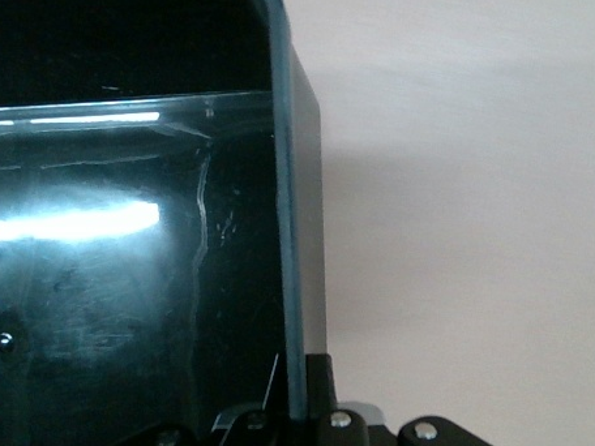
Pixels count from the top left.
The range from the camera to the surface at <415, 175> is 28.6cm.
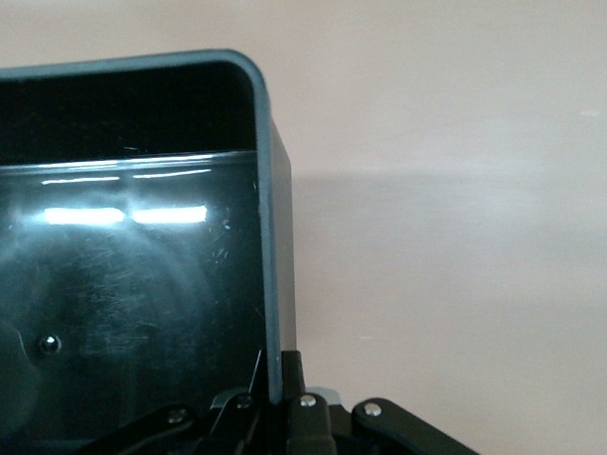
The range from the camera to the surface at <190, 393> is 23.2cm.
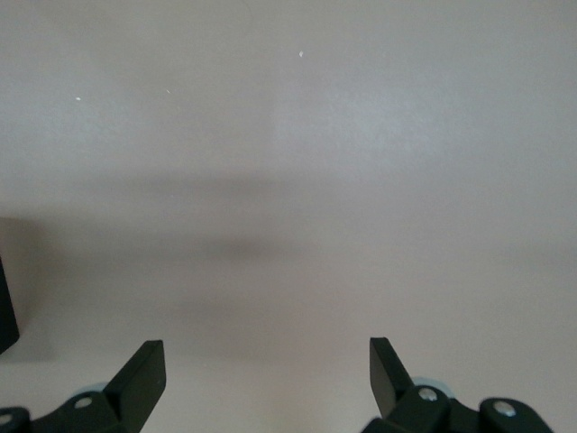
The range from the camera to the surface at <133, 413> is 12.0cm.
